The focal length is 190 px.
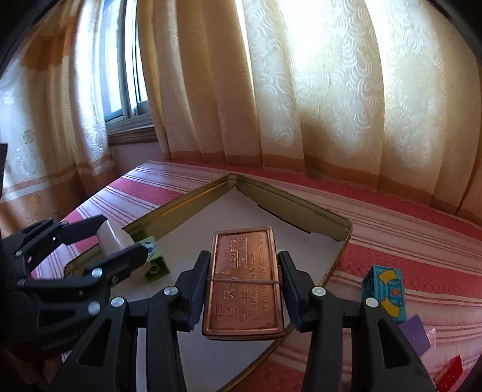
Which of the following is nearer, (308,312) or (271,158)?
(308,312)

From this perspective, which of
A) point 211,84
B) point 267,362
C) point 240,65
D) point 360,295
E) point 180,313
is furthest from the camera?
point 211,84

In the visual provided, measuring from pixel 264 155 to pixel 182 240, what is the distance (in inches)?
9.89

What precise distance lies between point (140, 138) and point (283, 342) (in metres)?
0.73

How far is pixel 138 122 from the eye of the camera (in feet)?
2.06

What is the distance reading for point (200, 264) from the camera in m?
0.10

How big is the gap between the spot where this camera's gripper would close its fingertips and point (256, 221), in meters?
0.13

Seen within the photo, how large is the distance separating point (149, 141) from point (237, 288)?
0.65 m

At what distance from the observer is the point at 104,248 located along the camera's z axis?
11.4cm

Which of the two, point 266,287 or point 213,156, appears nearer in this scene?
point 266,287

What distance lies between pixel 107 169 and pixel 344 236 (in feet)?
3.09

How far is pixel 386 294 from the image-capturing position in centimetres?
11.8

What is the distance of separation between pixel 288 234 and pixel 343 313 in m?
0.17

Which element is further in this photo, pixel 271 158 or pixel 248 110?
pixel 271 158

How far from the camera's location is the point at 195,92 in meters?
0.34

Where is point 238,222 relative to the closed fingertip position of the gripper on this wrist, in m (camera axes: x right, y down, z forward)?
(-0.008, -0.016, 0.121)

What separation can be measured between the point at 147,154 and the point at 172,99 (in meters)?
0.31

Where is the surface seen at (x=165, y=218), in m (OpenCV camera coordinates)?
(-0.102, 0.014, 0.228)

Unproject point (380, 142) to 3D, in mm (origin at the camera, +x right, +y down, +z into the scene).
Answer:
(250, -119, 254)

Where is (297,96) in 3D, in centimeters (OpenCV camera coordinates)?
(10.9, -22.4, 31.0)

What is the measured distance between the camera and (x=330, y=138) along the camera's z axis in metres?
0.31

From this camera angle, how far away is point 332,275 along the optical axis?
7.12 inches

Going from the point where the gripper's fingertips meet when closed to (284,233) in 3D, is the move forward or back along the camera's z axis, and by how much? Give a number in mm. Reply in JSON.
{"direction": "forward", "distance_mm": 105}

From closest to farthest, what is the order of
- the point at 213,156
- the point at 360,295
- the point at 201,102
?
the point at 360,295
the point at 201,102
the point at 213,156

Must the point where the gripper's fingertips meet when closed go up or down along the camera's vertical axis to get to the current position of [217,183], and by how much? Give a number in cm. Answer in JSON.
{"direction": "up", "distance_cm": 7.2}

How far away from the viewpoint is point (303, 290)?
7.9 cm

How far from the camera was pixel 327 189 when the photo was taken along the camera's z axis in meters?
0.33
